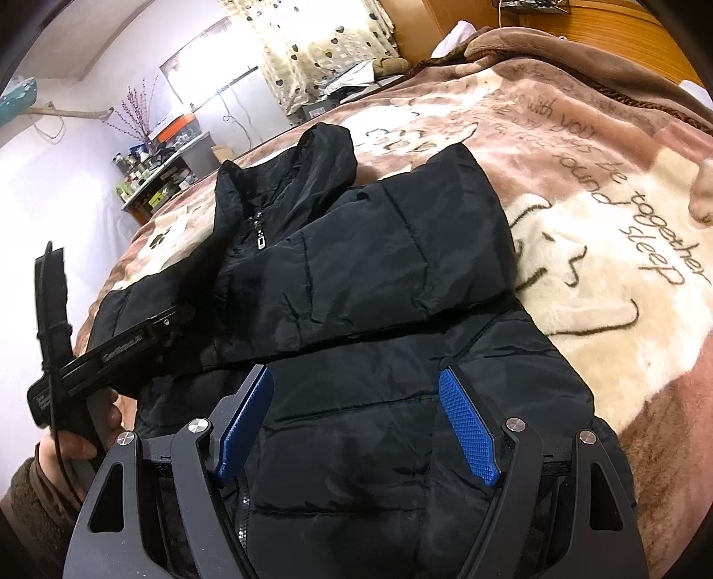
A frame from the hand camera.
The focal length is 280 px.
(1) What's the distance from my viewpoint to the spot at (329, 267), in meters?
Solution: 0.23 meters
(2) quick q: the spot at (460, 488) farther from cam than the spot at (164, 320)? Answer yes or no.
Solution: no
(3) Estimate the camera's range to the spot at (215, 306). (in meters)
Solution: 0.27 meters
